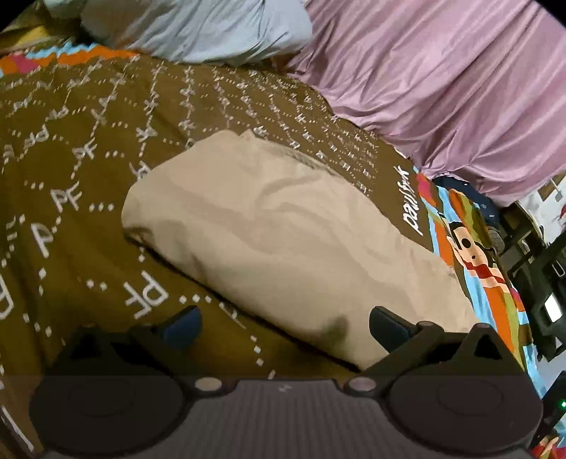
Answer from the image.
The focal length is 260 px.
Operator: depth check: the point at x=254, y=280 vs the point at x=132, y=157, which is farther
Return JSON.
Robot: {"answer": "point at x=132, y=157"}
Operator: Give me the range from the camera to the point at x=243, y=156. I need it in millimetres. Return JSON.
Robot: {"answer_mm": 285}
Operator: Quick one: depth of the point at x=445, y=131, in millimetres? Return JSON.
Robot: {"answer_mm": 1090}
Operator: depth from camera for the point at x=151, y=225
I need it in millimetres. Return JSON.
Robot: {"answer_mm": 163}
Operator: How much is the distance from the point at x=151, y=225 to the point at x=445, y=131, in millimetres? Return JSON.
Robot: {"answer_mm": 1432}
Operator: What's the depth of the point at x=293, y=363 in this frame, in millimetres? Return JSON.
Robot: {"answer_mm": 174}
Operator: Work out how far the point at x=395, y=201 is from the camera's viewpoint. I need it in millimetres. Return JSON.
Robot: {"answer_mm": 614}
